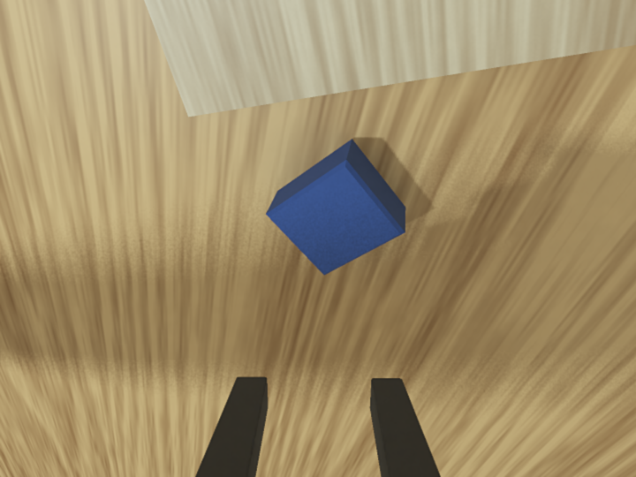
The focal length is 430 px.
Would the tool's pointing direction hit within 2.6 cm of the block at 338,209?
No

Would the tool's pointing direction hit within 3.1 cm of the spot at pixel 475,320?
No

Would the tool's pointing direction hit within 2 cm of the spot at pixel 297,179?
No

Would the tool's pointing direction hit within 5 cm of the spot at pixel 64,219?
No

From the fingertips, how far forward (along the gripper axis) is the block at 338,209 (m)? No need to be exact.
Estimated 0.05 m.

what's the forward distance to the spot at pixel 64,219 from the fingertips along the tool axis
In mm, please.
Around 99 mm forward.

